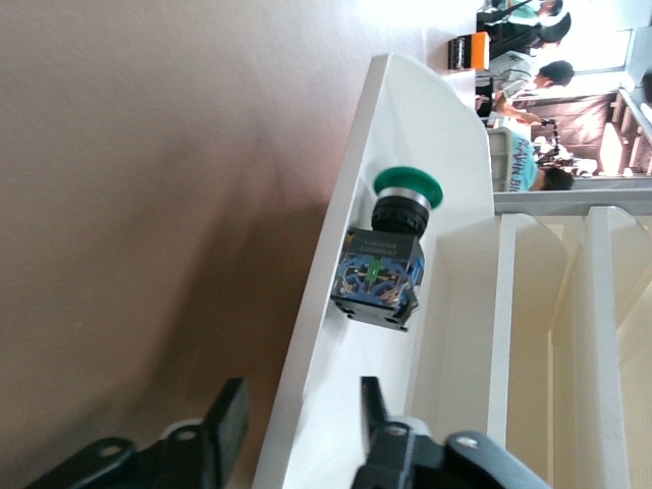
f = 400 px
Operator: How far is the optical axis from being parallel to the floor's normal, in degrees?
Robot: 64
